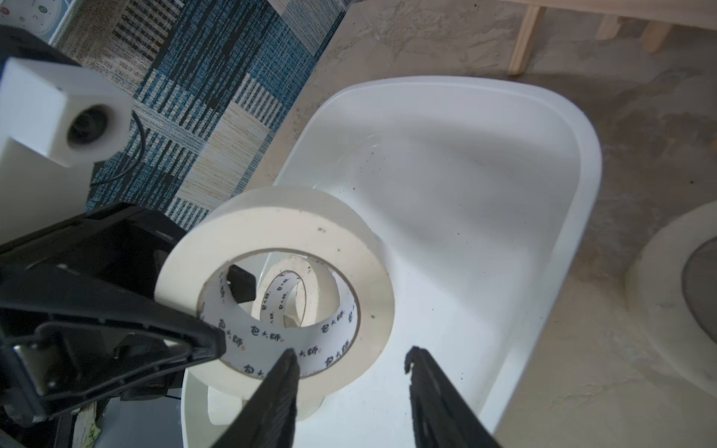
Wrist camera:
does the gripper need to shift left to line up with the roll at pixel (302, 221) Yes
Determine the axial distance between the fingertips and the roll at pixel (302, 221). Approximately 2.9 centimeters
